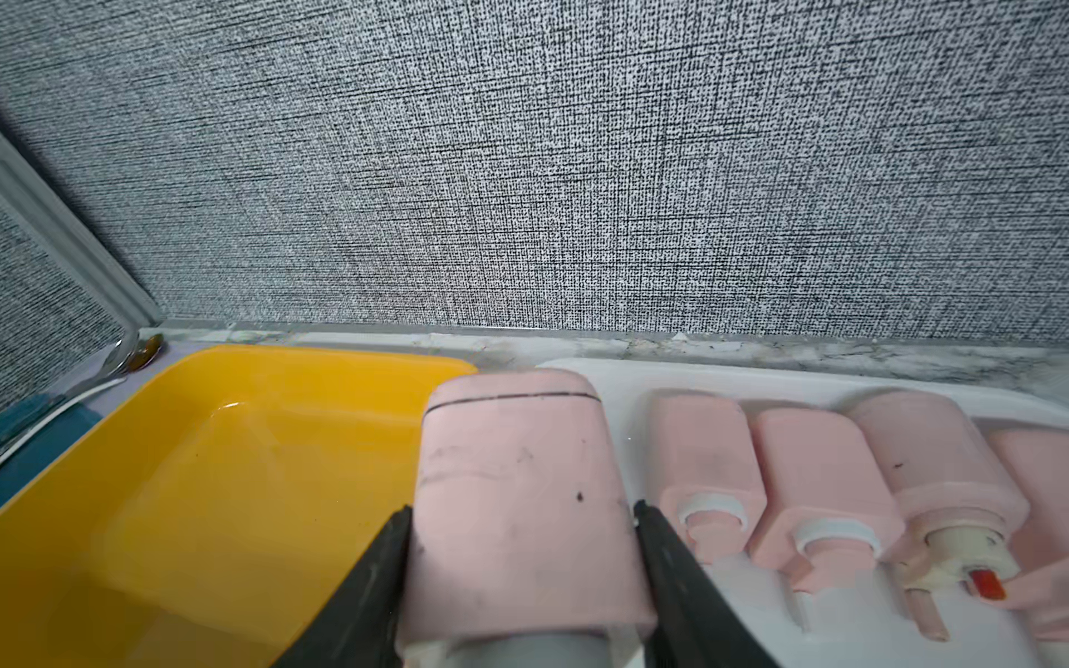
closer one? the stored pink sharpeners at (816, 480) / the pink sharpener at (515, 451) The pink sharpener.
